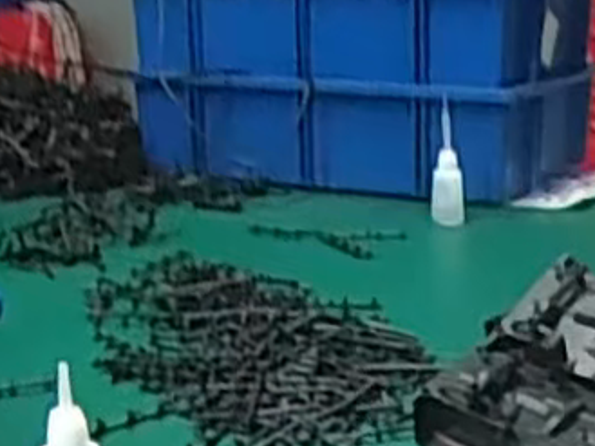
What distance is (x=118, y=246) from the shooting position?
3.544 feet

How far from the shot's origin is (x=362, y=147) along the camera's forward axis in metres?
1.28

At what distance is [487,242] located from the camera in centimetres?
114.6

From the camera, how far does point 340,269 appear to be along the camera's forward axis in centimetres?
102.3

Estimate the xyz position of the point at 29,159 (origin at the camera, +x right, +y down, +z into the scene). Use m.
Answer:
(-0.268, -0.063, 1.329)

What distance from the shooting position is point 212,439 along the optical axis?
2.190 ft

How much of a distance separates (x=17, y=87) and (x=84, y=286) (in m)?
0.45

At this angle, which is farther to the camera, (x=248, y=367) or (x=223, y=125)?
(x=223, y=125)

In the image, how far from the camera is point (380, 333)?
798mm

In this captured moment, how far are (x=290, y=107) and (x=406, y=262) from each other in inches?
11.65

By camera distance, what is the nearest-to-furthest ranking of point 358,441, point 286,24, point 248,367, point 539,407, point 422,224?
point 539,407
point 358,441
point 248,367
point 422,224
point 286,24

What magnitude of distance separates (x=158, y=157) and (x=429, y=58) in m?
0.29

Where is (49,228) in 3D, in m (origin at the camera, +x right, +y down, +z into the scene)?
(-0.206, 0.005, 1.101)

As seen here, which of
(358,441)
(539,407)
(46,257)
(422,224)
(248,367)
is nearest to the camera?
(539,407)

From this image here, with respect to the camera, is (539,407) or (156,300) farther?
(156,300)

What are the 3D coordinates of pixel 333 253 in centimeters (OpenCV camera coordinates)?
(3.0, 2.5, 105.8)

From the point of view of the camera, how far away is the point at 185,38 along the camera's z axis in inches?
51.67

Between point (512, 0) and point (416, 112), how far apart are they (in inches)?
5.86

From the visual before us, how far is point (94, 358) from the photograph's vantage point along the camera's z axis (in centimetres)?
80.0

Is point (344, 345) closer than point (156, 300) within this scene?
Yes

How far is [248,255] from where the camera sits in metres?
1.06

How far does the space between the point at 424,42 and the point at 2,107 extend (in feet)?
1.46

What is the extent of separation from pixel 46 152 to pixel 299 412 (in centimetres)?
72.2
